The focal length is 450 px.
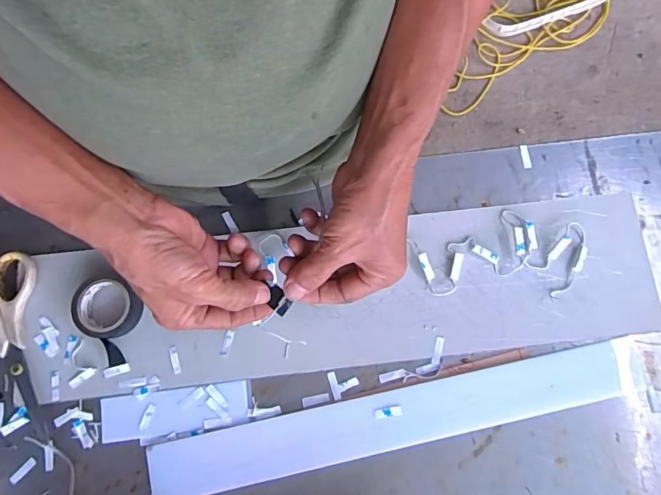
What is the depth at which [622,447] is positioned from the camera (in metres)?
0.41

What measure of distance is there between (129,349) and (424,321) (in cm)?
27.7

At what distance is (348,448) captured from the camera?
403mm

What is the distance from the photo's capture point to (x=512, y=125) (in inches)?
52.03

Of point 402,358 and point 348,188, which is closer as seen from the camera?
point 348,188

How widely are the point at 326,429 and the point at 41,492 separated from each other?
259mm

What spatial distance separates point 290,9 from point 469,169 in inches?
10.99

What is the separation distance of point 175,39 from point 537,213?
1.222ft

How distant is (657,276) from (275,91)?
0.41 m

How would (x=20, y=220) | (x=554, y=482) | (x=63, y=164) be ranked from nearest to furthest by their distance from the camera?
1. (x=63, y=164)
2. (x=554, y=482)
3. (x=20, y=220)

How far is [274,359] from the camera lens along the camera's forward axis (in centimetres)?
41.9

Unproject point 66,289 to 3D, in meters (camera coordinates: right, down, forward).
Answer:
(-0.250, 0.040, 0.426)

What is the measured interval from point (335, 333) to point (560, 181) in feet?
0.91

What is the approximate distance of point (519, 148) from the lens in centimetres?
46.7

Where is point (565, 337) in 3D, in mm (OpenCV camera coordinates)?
(222, 85, 425)

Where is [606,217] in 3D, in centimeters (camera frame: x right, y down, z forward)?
(27.5, -3.0, 44.9)

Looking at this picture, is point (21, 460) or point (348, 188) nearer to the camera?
point (348, 188)

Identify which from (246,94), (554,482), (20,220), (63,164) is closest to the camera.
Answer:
(246,94)

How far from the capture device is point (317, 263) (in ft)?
1.10

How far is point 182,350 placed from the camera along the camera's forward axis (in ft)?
1.38

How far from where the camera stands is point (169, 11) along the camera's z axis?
0.21 m

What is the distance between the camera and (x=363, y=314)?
43.1cm

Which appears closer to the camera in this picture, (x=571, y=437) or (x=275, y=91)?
(x=275, y=91)
